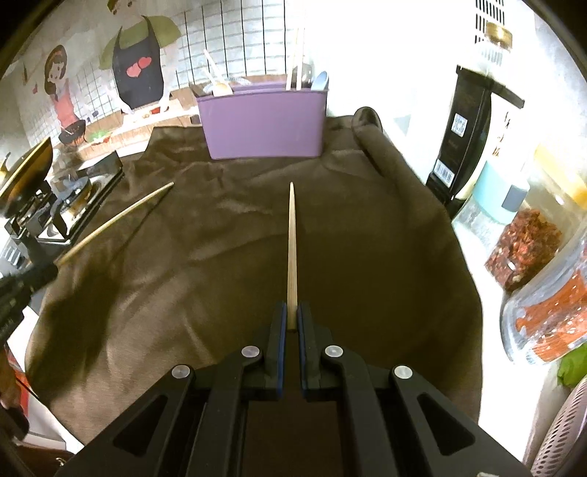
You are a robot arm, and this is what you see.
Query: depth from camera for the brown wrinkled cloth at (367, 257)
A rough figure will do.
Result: About 20 cm from the camera.
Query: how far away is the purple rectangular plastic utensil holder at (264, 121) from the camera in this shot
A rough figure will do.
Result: The purple rectangular plastic utensil holder at (264, 121) sits about 27 cm away.
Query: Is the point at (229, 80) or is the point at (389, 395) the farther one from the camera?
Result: Looks like the point at (229, 80).
